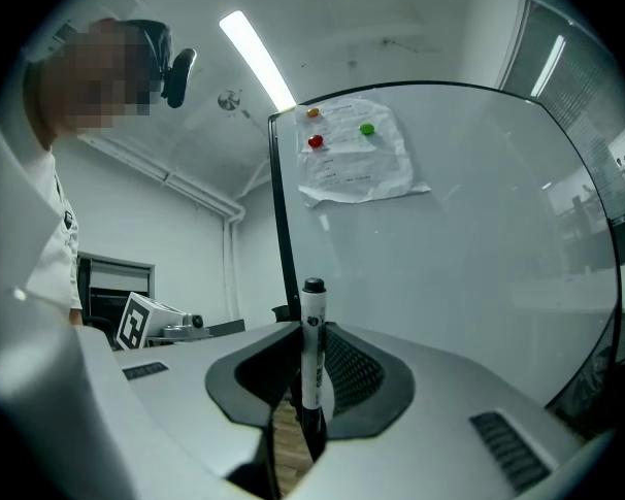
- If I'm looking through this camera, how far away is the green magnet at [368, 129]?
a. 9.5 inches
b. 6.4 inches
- a. 9.5 inches
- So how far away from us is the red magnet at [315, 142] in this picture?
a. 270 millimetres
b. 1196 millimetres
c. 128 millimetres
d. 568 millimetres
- a. 270 millimetres
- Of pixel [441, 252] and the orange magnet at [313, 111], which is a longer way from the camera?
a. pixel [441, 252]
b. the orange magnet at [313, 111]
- b. the orange magnet at [313, 111]
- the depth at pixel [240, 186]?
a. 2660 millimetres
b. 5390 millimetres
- a. 2660 millimetres
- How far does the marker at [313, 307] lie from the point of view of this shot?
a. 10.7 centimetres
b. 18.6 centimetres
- a. 10.7 centimetres
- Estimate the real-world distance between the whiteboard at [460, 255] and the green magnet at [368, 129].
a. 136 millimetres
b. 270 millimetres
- b. 270 millimetres
